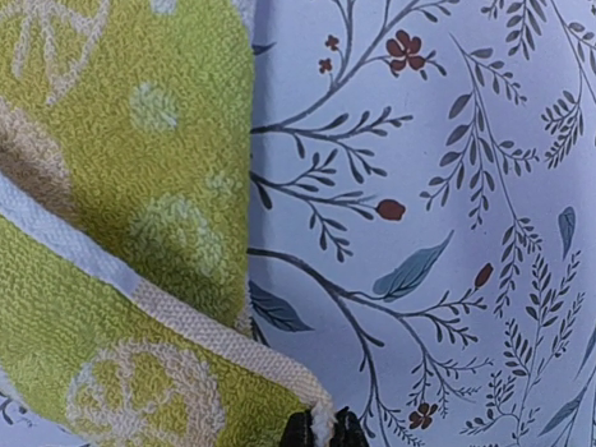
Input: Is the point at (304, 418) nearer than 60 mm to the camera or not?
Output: no
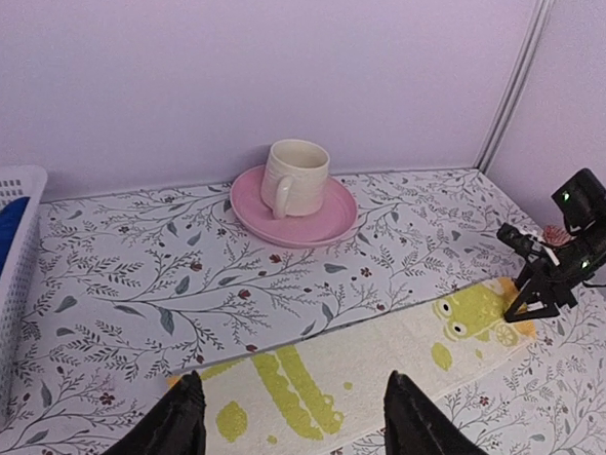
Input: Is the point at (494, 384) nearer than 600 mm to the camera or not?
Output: yes
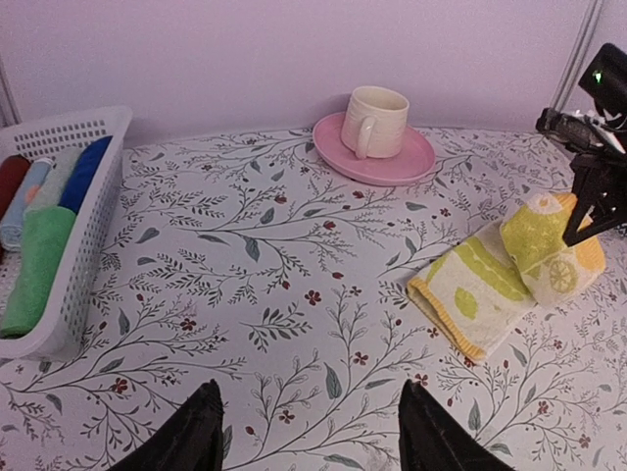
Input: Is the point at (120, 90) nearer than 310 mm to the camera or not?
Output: no
